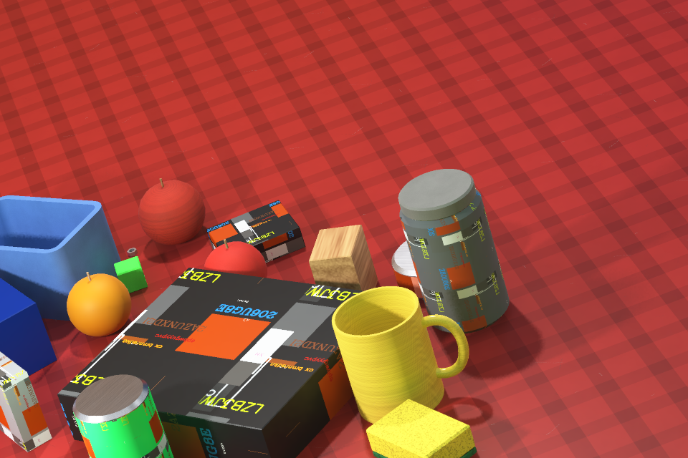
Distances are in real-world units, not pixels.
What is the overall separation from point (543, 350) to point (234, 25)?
950 millimetres

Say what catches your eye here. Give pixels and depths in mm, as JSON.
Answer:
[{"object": "box", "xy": [231, 364], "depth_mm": 2705}, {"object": "mug", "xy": [392, 351], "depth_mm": 2607}]

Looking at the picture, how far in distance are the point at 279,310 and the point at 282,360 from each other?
0.093m

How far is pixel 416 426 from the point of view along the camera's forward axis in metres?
2.579

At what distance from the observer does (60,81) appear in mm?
3491

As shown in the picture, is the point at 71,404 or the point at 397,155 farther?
the point at 397,155

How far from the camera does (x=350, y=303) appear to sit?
8.741 feet

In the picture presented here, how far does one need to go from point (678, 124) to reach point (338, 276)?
0.438 meters

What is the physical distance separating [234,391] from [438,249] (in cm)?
24.0

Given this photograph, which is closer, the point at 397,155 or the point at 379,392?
the point at 379,392

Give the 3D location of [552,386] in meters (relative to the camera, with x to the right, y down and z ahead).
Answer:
(0.196, 0.148, 2.636)

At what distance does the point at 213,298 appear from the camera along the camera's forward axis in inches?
111.13

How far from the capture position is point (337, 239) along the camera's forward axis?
2.833 metres

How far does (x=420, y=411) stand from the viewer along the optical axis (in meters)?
2.598

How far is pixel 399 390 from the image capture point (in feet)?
8.621

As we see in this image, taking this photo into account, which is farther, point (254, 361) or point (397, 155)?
point (397, 155)

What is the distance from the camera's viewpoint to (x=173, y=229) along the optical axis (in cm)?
301.9

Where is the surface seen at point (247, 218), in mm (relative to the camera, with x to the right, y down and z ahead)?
(-104, -11, 3011)
